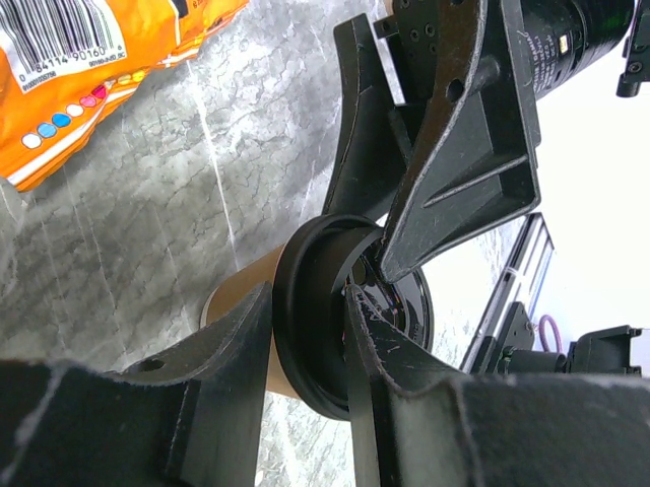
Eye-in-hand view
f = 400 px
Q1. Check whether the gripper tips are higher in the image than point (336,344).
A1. yep

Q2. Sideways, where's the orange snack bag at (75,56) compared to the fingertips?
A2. left: 8.3 cm

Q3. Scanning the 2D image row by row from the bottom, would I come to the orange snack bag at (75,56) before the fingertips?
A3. nope

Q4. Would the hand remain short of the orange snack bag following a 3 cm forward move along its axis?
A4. yep

